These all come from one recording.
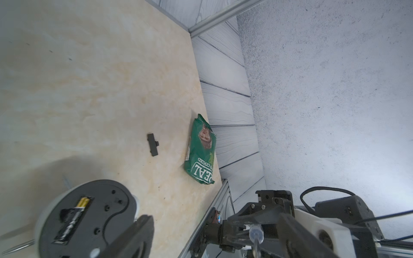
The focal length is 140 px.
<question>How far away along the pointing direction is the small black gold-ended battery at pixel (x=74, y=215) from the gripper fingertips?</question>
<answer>roughly 0.061 m</answer>
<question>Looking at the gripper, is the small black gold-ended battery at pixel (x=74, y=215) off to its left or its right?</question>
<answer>left</answer>
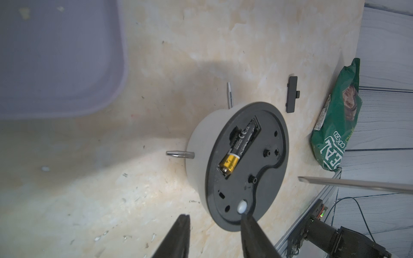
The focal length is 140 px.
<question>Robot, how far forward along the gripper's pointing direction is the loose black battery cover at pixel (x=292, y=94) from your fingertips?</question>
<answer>roughly 0.185 m</answer>
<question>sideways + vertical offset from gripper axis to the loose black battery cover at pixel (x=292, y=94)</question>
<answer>0.139 m right, 0.036 m up</answer>
